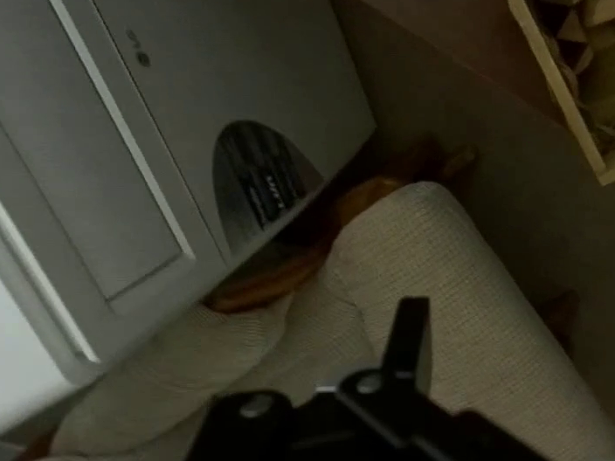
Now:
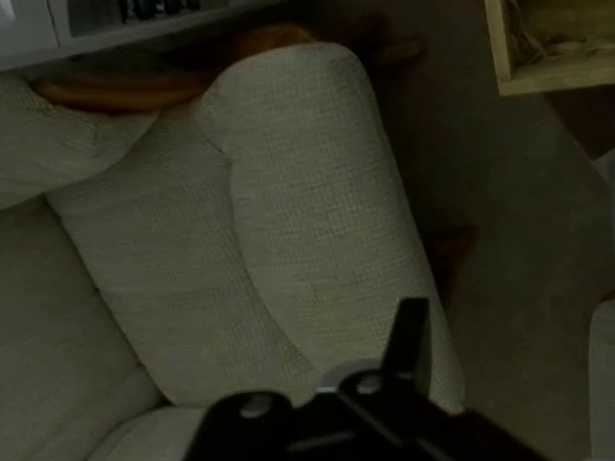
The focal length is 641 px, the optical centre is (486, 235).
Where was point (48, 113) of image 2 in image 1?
[224, 323]
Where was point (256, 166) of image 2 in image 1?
[387, 306]
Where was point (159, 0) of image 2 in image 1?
[278, 200]
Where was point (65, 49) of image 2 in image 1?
[230, 267]
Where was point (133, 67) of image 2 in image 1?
[267, 260]
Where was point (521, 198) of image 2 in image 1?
[608, 250]
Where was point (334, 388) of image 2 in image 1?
on the gripper
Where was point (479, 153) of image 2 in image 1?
[555, 223]
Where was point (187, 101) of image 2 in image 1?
[313, 272]
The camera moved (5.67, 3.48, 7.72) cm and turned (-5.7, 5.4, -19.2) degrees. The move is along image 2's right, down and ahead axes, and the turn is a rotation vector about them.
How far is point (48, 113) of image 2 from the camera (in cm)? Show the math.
In image 1: (224, 323)
Lens distortion: small
Without the rotation = (224, 323) rotated by (5.7, -5.4, 19.2) degrees = (148, 157)
Parallax in x = 148 − 48 = 100 px
Pixels from centre = 148 − 486 = -338 px
Depth = (focal length × move right − pixels from centre × move ahead) / parallax = (641 × 5.67 − (-338) × 7.72) / 100 = (3634.47 − (-2609.36)) / 100 = 6243.83 / 100 = 62.4 cm
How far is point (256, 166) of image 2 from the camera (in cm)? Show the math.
In image 1: (387, 306)
Lens distortion: small
Without the rotation = (387, 306) rotated by (5.7, -5.4, 19.2) degrees = (318, 197)
Parallax in x = 318 − 256 = 62 px
Pixels from centre = 318 − 486 = -168 px
Depth = (focal length × move right − pixels from centre × move ahead) / parallax = (641 × 5.67 − (-168) × 7.72) / 62 = (3634.47 − (-1296.96)) / 62 = 4931.43 / 62 = 79.5 cm
